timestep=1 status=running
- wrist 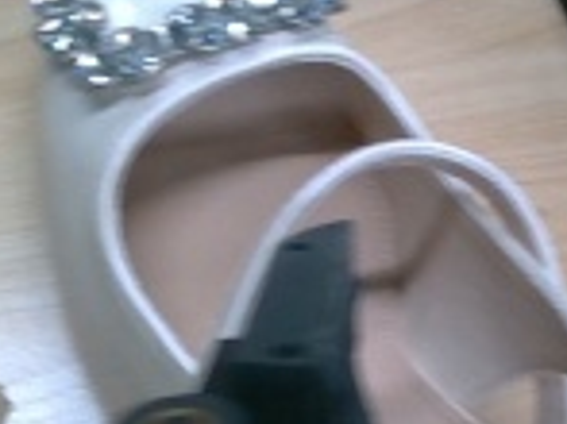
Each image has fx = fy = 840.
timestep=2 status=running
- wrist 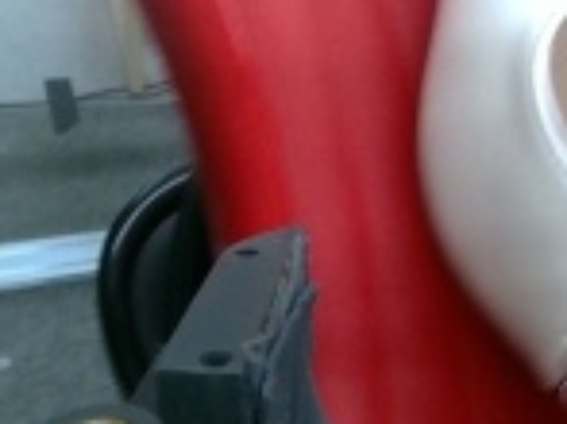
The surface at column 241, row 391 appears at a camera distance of 7.6 cm.
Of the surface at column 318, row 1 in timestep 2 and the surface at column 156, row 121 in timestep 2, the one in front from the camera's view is the surface at column 318, row 1 in timestep 2.
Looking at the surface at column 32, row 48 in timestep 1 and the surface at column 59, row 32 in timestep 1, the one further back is the surface at column 32, row 48 in timestep 1.
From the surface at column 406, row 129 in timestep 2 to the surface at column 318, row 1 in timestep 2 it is 3.4 cm.
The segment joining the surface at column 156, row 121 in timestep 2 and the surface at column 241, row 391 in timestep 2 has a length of 161.7 cm.
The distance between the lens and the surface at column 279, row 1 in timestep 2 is 18.8 cm.
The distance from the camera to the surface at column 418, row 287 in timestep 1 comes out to 17.9 cm.
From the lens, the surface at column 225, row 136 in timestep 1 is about 18.4 cm away.
